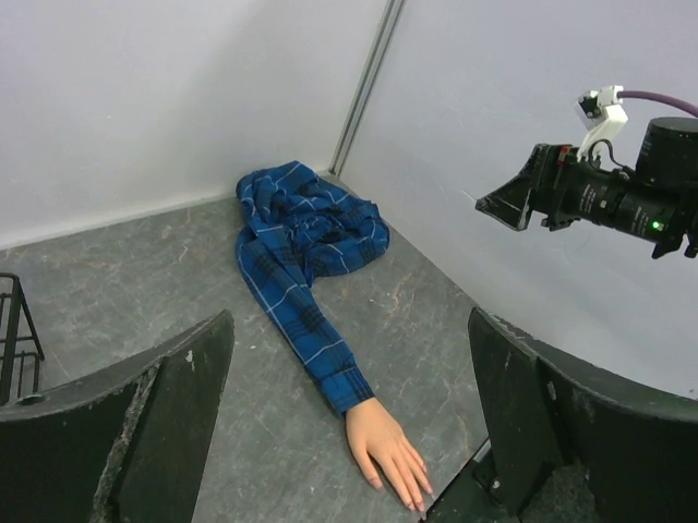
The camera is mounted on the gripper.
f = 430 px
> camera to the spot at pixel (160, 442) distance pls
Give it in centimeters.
9.3 centimeters
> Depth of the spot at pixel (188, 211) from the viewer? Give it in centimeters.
86.7 centimeters
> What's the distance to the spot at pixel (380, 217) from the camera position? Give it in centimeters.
104.3 centimeters
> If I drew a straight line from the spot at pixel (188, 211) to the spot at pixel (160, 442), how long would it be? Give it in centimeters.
84.1 centimeters
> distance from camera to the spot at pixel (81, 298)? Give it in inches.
25.7 inches
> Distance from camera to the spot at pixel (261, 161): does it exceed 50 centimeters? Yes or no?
yes
